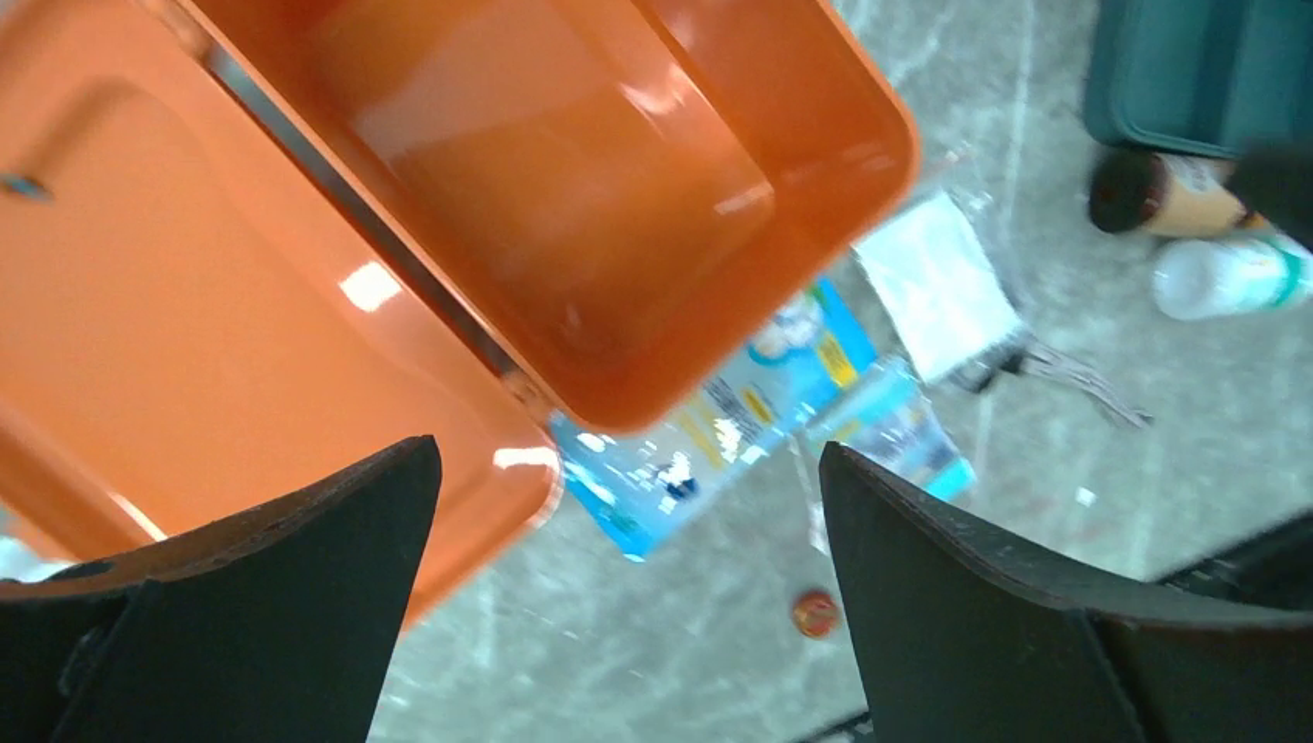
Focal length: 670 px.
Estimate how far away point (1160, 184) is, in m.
0.348
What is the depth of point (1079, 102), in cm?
38.0
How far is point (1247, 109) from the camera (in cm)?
39.8
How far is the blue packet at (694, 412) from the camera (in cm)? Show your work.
Actual size ≈ 17.5 cm
Opposite edges: (580, 500), (841, 300)
Size in the image = √((841 - 580)² + (500 - 300)²) = 329 px
Distance = focal length · actual size / size in the image = 670 · 17.5 / 329 = 35.6 cm
